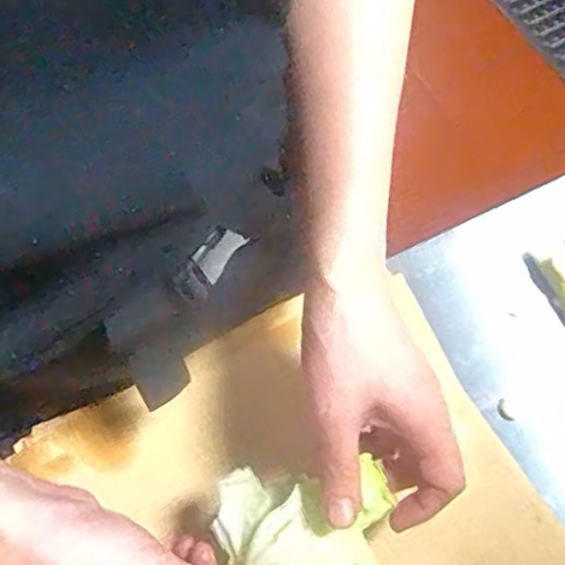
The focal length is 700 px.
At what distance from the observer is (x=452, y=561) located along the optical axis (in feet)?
1.490

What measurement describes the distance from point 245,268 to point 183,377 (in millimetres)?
88

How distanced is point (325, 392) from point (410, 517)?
101mm

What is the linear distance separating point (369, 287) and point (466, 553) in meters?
0.203

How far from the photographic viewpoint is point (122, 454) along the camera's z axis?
0.512m

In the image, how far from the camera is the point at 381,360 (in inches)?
14.86

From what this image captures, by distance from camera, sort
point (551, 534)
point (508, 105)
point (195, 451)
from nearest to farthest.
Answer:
1. point (551, 534)
2. point (195, 451)
3. point (508, 105)

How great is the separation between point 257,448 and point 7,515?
0.645 feet

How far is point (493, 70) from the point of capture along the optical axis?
182.4 cm

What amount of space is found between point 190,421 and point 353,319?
0.192m

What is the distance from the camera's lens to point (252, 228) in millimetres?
388

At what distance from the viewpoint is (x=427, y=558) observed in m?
0.457

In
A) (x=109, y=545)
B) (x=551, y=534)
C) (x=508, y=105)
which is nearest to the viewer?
(x=109, y=545)

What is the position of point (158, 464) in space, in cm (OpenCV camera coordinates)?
(-8.8, 13.0, 50.7)

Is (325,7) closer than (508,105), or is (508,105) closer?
(325,7)

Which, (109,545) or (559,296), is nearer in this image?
(109,545)

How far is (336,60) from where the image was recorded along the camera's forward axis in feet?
1.245

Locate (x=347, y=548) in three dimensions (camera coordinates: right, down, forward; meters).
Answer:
(0.040, 0.162, 0.422)

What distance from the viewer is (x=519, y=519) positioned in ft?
1.485

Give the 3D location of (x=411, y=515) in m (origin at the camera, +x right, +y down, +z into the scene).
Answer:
(0.076, 0.137, 0.406)

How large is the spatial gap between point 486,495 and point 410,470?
7.9cm

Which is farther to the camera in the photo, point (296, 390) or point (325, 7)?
point (296, 390)

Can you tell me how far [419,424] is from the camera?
0.386m
